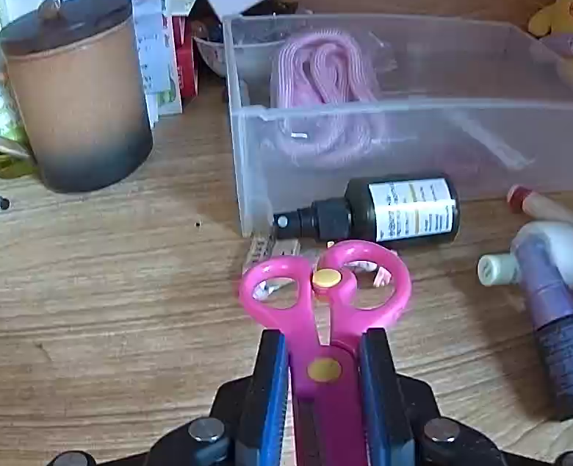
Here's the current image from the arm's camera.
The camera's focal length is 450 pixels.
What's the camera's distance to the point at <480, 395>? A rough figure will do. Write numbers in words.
seven inches
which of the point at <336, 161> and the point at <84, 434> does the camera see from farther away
the point at <336, 161>
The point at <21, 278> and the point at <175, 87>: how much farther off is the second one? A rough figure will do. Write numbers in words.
four inches
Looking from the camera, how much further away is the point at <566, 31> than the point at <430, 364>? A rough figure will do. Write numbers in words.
seven inches
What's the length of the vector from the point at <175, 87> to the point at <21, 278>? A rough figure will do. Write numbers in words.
eight inches
